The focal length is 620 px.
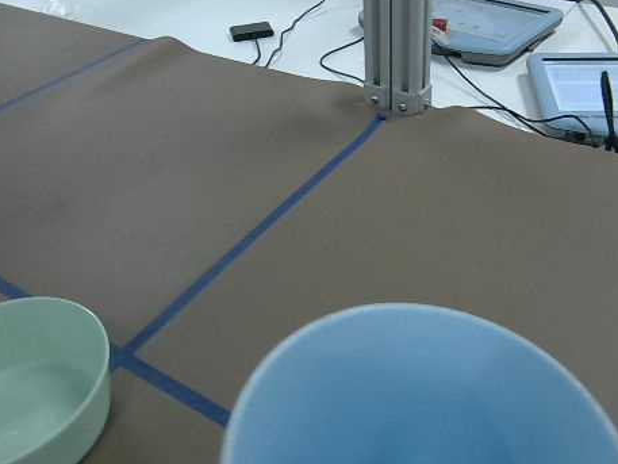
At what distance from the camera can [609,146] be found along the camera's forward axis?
651mm

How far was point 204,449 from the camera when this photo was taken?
0.358m

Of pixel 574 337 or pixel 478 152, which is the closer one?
pixel 574 337

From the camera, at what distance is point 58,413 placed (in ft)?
1.262

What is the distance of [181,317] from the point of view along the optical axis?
44.2 centimetres

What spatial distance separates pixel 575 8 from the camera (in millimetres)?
1050

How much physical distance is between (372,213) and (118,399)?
237 millimetres

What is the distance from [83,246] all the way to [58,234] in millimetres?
31

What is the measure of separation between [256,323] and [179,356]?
0.054 meters

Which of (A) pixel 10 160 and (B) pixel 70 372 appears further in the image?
(A) pixel 10 160

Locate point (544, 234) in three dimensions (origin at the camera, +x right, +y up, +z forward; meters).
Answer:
(0.181, -0.002, 0.472)

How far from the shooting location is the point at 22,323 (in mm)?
403

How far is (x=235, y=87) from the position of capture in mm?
711

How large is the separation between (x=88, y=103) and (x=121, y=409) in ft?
1.418

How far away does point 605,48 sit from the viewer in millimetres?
924

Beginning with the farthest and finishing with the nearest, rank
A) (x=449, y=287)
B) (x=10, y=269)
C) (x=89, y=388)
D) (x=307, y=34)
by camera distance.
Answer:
(x=307, y=34) > (x=10, y=269) > (x=449, y=287) > (x=89, y=388)

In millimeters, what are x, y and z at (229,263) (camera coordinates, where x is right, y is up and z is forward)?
(-61, -24, 482)

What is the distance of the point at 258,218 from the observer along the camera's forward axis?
0.521 m

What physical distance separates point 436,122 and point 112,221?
31.9cm

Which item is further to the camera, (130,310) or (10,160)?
(10,160)

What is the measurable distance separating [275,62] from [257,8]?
8.63 inches

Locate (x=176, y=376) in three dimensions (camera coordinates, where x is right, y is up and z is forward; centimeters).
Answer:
(-8.3, -9.1, 40.2)

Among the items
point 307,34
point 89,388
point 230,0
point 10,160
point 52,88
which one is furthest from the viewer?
point 230,0
